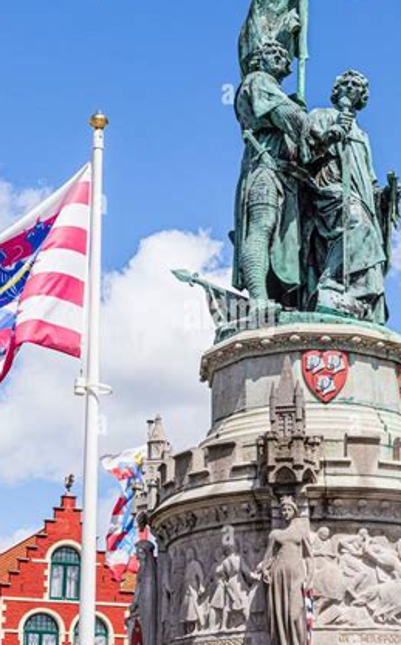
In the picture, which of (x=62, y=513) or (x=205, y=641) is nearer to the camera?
(x=205, y=641)

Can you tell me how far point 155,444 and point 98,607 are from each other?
3107cm

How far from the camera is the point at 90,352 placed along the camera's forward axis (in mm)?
17675

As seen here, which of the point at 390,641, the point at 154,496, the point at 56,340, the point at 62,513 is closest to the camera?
the point at 56,340

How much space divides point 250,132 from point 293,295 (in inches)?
144

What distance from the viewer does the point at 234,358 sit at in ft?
82.2

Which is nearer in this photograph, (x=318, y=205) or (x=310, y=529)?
(x=310, y=529)

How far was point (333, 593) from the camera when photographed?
2131 centimetres

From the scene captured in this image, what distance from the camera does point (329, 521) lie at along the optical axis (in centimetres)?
2183

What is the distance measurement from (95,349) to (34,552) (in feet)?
133

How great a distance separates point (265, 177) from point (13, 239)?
363 inches

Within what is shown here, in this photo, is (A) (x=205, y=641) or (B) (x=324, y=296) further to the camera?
(B) (x=324, y=296)

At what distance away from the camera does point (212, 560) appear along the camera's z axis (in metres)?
22.5

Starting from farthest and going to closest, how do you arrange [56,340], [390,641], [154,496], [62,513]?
[62,513] → [154,496] → [390,641] → [56,340]

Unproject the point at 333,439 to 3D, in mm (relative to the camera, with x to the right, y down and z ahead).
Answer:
(2389, 2097, 22655)

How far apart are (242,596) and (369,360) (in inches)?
218

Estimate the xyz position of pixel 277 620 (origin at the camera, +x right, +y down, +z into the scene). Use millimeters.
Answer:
(1257, 4843, 20469)

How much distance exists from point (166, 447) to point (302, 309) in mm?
4150

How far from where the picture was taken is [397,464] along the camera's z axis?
2220cm

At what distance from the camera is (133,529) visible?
4037 centimetres

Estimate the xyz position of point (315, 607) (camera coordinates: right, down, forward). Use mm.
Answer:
(1922, 4767, 21128)

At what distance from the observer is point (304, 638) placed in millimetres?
20421

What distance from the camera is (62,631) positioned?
5573cm
